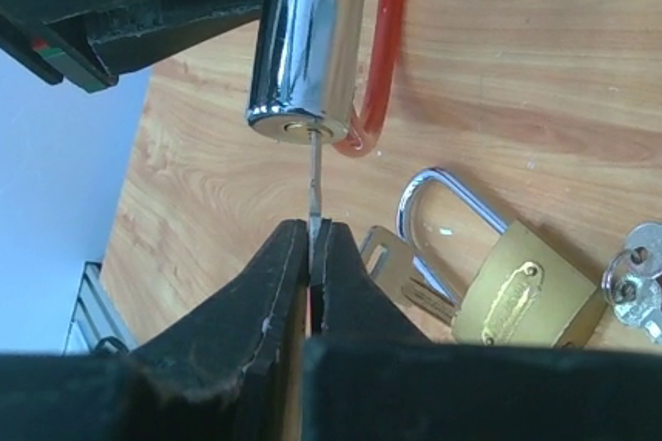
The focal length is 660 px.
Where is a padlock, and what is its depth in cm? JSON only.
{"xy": [531, 302], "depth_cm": 23.7}
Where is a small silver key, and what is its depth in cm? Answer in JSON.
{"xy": [639, 310], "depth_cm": 21.6}
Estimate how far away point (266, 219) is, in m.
0.45
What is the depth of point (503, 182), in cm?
28.0
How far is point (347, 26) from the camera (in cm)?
15.8
